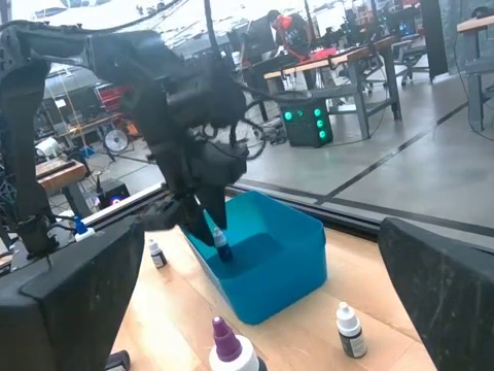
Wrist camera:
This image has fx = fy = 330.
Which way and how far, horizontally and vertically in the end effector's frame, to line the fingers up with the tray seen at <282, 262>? right by 4.4 centimeters, then down by 14.1 centimeters
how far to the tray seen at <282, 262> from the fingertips around 24.6 centimeters
